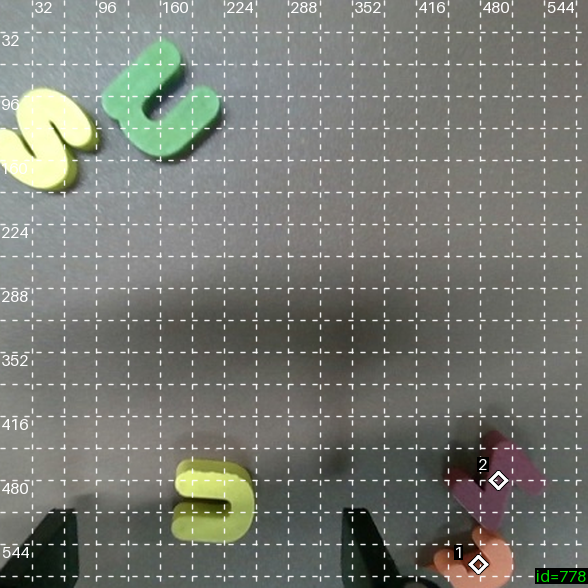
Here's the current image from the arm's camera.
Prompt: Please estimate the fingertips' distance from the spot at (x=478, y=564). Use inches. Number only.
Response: 3.4

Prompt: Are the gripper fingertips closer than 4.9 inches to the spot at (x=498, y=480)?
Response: yes

